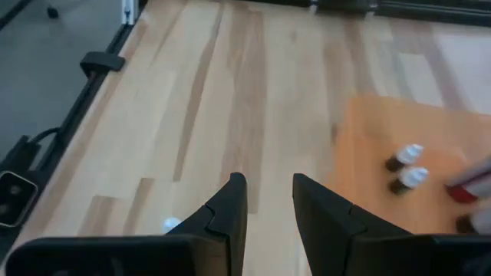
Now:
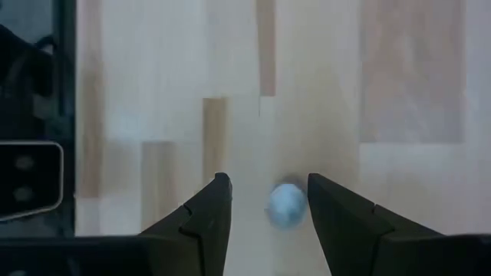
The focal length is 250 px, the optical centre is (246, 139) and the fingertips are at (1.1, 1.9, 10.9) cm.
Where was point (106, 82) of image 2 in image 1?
[84, 158]
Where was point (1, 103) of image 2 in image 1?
[18, 153]
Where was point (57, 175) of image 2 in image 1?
[24, 206]
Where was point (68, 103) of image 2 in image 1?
[50, 166]
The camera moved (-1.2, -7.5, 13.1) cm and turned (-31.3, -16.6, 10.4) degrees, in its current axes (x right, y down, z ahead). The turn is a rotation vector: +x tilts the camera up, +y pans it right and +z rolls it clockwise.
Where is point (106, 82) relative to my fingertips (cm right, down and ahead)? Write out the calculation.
In image 1: (84, 158)
Lens distortion: small
With the camera's turn undone = (84, 158) rotated by (31.3, 16.6, -10.4) degrees = (158, 42)
Parallax in x = 158 - 106 = 52 px
Pixels from centre = 158 - 246 = -88 px
Depth = (focal length · move right - pixels from centre · move ahead) / parallax = (250 · (-1.2) - (-88) · 13.1) / 52 = (-300 - (-1152.8)) / 52 = 852.8 / 52 = 16.4 cm
Right of the camera = (x - centre x) · depth / focal length = (106 - 246) · 16.4 / 250 = -9.2 cm
Down from the camera = (y - centre y) · depth / focal length = (82 - 139) · 16.4 / 250 = -3.7 cm
Offset = (right, down, depth) - fingertips = (-9.2, -3.7, 16.4) - (1.1, 1.9, 10.9) = (-10.3, -5.6, 5.5) cm
Between the fingers? no
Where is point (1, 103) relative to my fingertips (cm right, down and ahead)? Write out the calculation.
In image 1: (18, 153)
Lens distortion: small
With the camera's turn undone = (18, 153) rotated by (31.3, 16.6, -10.4) degrees = (108, 50)
Parallax in x = 108 - 1 = 107 px
Pixels from centre = 108 - 246 = -138 px
Depth = (focal length · move right - pixels from centre · move ahead) / parallax = (250 · (-1.2) - (-138) · 13.1) / 107 = (-300 - (-1807.8)) / 107 = 1507.8 / 107 = 14.1 cm
Right of the camera ≈ -14.0 cm
Down from the camera ≈ -2.0 cm
Offset = (right, down, depth) - fingertips = (-14.0, -2.0, 14.1) - (1.1, 1.9, 10.9) = (-15.1, -3.9, 3.2) cm
Between the fingers? no
